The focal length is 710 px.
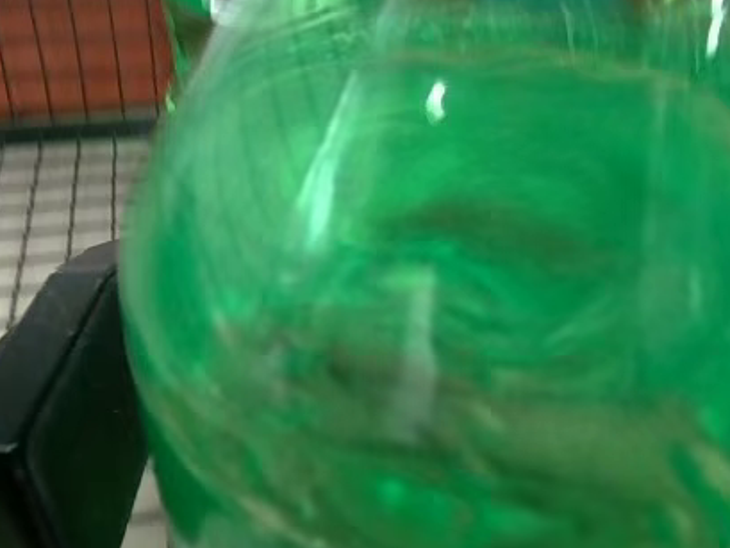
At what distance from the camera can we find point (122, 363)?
0.240 feet

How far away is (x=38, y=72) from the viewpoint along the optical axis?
23.7 centimetres

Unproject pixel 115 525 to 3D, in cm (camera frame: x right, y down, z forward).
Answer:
(-2.5, 2.6, 7.4)

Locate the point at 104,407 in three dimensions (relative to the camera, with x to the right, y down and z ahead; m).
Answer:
(-0.025, 0.013, 0.070)

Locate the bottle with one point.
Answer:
(520, 284)

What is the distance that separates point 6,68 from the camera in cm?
23.5

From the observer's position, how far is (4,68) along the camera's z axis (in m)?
0.235

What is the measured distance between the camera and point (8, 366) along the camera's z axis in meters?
0.065

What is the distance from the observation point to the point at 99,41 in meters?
0.233

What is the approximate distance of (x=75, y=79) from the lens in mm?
241

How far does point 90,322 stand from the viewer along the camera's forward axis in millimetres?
69
